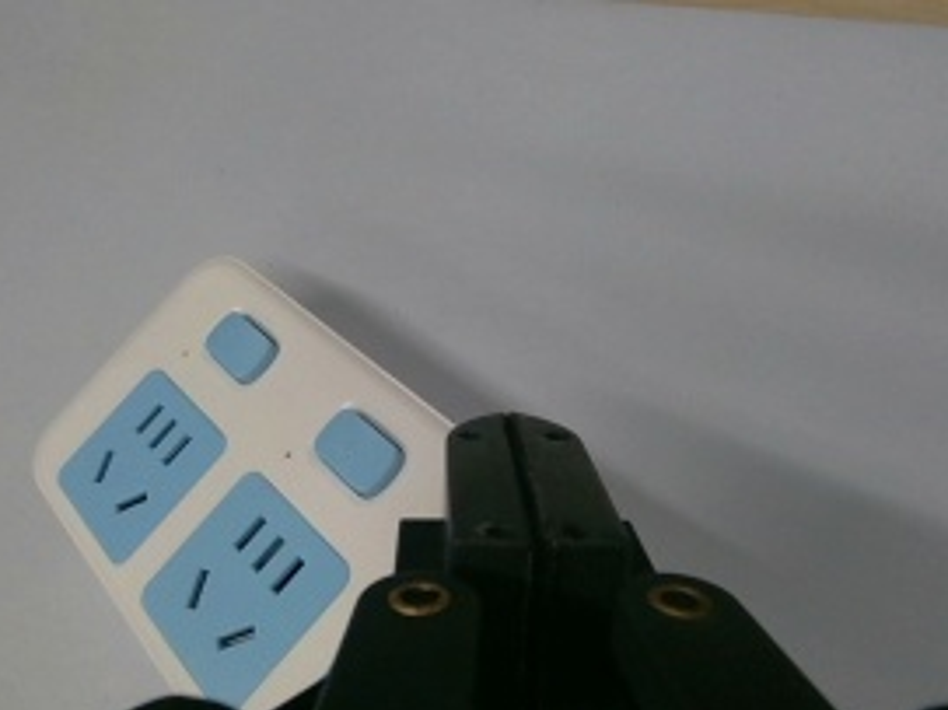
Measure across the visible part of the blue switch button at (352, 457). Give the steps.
Real span ≈ 1.1 cm
Edge pixels: (337, 473), (379, 431)
Span in the image = √((379 − 337)² + (473 − 431)²) = 59 px
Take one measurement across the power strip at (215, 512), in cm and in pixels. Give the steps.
Real span ≈ 6.9 cm
Edge pixels: (130, 623), (347, 344)
Span in the image = √((347 − 130)² + (623 − 344)²) = 353 px
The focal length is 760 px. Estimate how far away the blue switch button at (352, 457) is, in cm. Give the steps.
Distance from the camera = focal length × real span ÷ span in the image = 760 × 1.1 ÷ 59 = 14.2 cm
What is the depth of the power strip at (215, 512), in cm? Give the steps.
Distance from the camera = focal length × real span ÷ span in the image = 760 × 6.9 ÷ 353 = 14.9 cm
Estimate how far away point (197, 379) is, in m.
0.166
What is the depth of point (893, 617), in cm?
12.6
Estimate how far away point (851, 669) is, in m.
0.126
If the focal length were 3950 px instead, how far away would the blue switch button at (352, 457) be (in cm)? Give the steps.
Distance from the camera = focal length × real span ÷ span in the image = 3950 × 1.1 ÷ 59 = 73.6 cm
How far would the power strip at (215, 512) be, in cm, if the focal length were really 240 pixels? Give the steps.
Distance from the camera = focal length × real span ÷ span in the image = 240 × 6.9 ÷ 353 = 4.7 cm
